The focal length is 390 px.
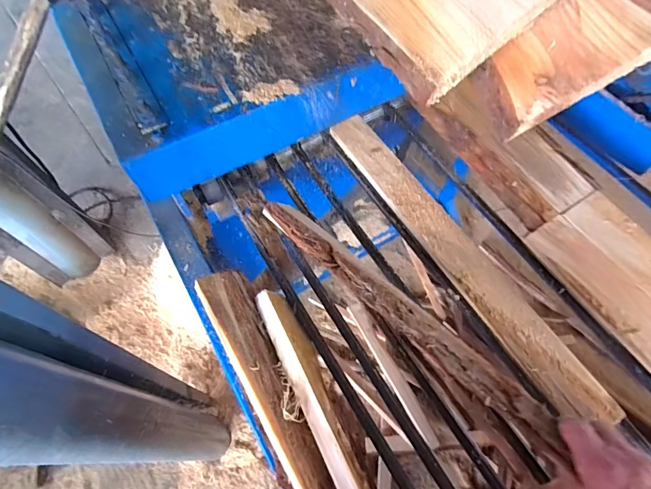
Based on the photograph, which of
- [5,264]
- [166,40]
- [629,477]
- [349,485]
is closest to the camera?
[629,477]

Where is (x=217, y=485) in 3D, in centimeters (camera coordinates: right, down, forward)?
(-31.4, 69.9, 111.8)

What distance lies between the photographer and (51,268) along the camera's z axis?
1.408m

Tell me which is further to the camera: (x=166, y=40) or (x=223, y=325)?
(x=166, y=40)

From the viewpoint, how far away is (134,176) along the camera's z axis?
427mm

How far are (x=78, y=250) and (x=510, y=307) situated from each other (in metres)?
1.473

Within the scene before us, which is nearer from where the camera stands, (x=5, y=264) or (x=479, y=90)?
(x=479, y=90)

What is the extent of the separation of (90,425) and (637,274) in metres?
0.695

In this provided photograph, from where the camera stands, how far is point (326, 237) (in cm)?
48.3

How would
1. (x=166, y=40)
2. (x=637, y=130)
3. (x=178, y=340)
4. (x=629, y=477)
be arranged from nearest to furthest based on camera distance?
(x=629, y=477) → (x=166, y=40) → (x=637, y=130) → (x=178, y=340)

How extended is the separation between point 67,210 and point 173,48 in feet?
3.439

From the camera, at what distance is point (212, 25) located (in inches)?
19.47

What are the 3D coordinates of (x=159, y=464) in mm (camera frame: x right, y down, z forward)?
(-510, 676, 1186)

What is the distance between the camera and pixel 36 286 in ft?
5.016

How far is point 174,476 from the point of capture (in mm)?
1134

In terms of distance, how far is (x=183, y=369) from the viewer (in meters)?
1.261

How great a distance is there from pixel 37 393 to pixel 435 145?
1.927ft

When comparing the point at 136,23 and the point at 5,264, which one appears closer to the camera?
the point at 136,23

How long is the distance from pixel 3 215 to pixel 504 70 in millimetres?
1335

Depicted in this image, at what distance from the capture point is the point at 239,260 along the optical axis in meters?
0.739

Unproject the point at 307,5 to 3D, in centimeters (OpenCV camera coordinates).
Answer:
(-2.4, -32.1, 51.9)

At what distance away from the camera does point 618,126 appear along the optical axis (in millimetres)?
629

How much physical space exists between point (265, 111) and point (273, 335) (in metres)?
0.252
